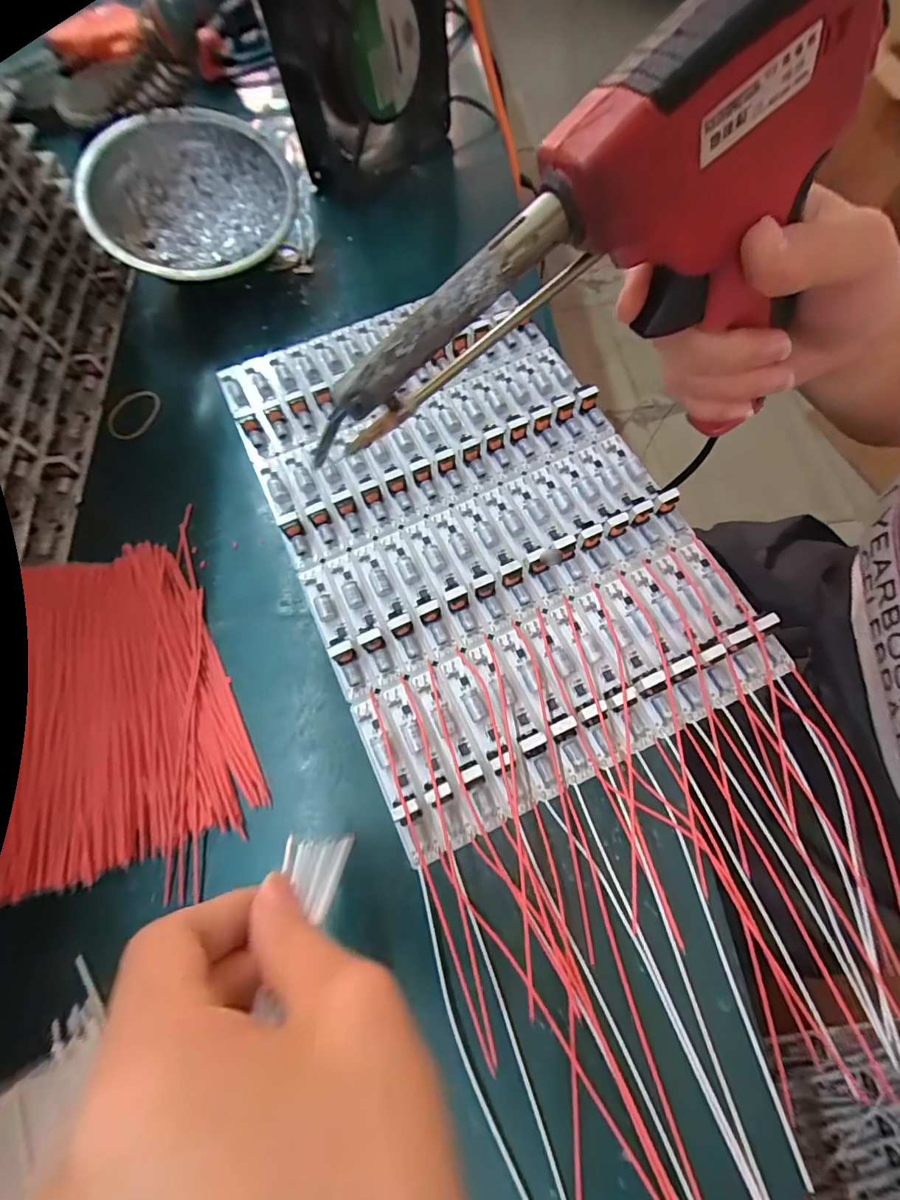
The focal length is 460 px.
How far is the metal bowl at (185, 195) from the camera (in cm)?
31.7
